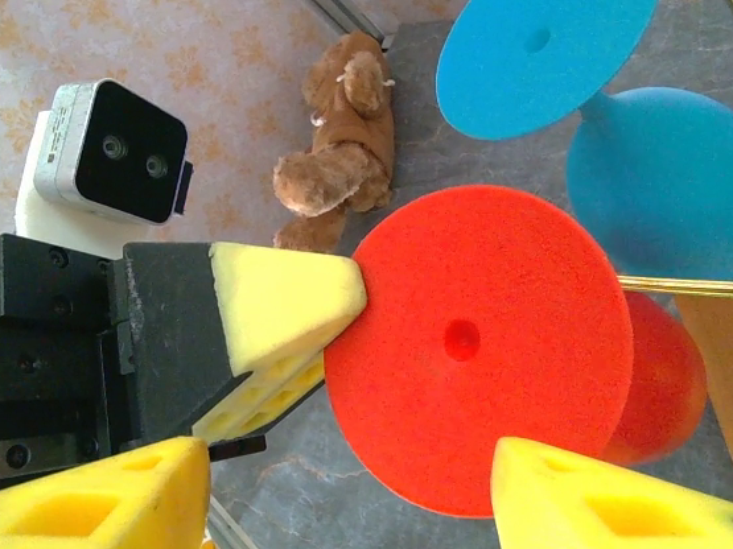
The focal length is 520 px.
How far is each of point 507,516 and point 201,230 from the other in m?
0.66

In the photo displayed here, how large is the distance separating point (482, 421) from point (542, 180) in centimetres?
45.4

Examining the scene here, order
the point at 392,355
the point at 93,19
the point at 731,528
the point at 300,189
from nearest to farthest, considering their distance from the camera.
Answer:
1. the point at 731,528
2. the point at 392,355
3. the point at 300,189
4. the point at 93,19

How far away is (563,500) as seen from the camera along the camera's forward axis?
6.9 cm

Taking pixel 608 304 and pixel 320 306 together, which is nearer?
pixel 608 304

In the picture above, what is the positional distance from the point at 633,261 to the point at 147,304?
0.21m

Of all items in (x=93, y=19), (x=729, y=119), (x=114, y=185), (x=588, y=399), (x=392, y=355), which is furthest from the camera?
(x=93, y=19)

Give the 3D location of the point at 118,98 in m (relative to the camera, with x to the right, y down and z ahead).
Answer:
(-0.083, -0.059, 0.168)

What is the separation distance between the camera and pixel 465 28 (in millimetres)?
188

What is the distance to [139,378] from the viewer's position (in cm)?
13.6

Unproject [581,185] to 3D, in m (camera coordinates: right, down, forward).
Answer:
(0.093, -0.039, 0.224)

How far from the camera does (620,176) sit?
0.678 ft

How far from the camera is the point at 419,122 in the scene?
64.8 cm

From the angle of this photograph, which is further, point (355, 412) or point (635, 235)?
point (635, 235)

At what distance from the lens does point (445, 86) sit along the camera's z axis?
186 mm

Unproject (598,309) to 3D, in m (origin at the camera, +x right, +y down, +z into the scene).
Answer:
(0.045, 0.007, 0.101)

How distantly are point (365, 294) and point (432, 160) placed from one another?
50.6 centimetres

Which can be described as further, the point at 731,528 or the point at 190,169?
the point at 190,169

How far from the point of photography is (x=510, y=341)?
0.11m

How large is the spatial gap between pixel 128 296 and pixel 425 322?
85 millimetres

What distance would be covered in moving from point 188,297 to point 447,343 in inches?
2.67

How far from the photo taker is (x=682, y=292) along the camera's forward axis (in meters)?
0.13

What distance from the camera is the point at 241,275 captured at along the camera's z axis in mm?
131
